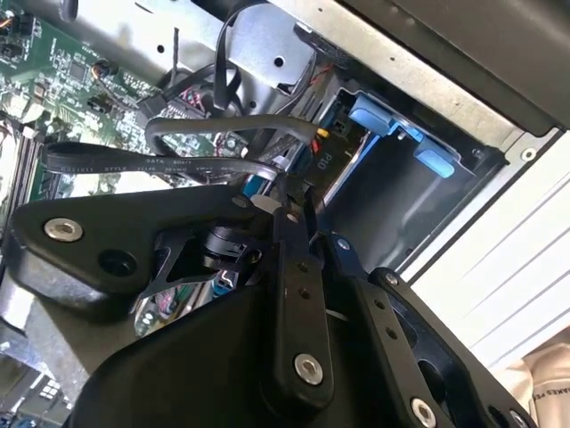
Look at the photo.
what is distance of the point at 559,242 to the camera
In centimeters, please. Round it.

The point at 559,242 lies at roughly 32 cm from the camera.

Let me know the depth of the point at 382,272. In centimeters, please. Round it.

The point at 382,272 has a depth from the camera of 12 cm.

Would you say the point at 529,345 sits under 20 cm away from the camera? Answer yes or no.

no

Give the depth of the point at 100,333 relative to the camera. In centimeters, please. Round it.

Relative to the camera, the point at 100,333 sits at a depth of 7 cm.

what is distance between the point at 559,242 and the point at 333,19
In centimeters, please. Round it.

Measured in 3D, the distance from the point at 559,242 to the point at 333,19 is 33 cm.

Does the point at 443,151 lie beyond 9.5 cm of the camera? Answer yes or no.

yes

